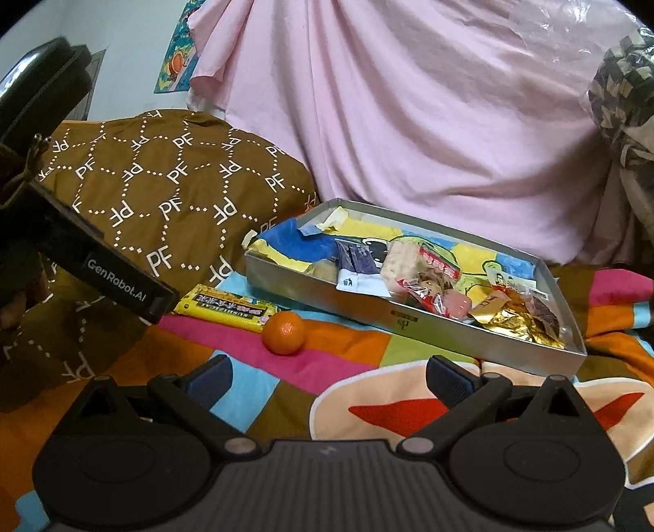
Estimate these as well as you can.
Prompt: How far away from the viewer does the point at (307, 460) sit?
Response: Approx. 5.2 centimetres

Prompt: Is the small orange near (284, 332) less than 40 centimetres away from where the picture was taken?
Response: Yes

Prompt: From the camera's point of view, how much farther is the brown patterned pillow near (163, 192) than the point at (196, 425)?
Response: Approx. 28.1 centimetres

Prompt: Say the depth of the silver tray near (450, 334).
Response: Approx. 24.2 centimetres

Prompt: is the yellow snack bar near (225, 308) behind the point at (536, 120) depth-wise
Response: No

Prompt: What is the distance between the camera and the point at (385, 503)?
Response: Approx. 4.0 centimetres

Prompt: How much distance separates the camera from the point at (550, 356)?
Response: Approx. 21.0 centimetres

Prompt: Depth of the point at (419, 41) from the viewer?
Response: Approx. 40.5 centimetres

